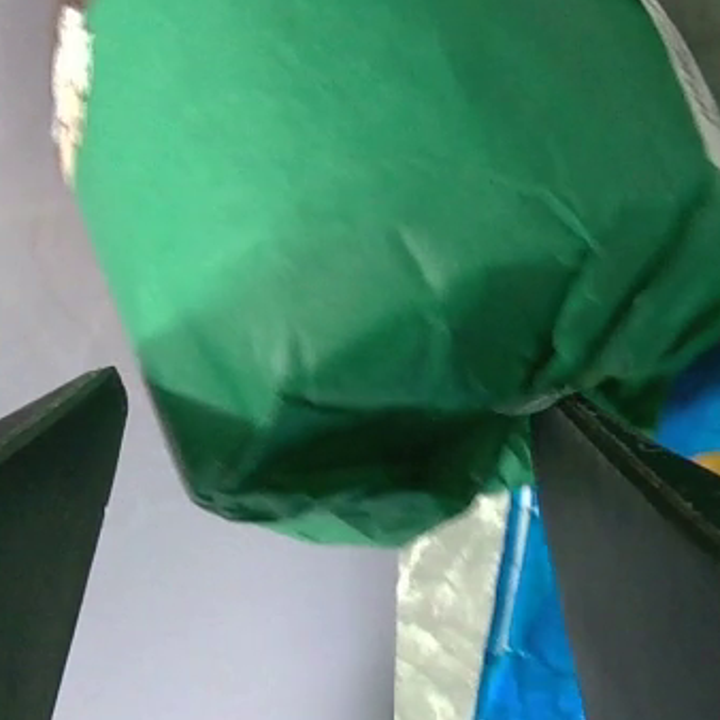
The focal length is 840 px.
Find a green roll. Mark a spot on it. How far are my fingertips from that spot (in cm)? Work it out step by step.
Where the fingertips would meet: at (324, 394), depth ≈ 14.9 cm
Green roll: at (410, 173), depth ≈ 11.4 cm
Ahead = object depth − fingertip depth = 11.4 − 14.9 = -3.5 cm
Right of the fingertips ≈ 1.3 cm
Down from the fingertips ≈ -3.4 cm
Distance = √(ahead² + right² + down²) = √((-3.5)² + 1.3² + (-3.4)²) = 5.0 cm
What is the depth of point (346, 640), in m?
0.337
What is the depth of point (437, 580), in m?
0.273
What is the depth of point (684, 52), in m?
0.131
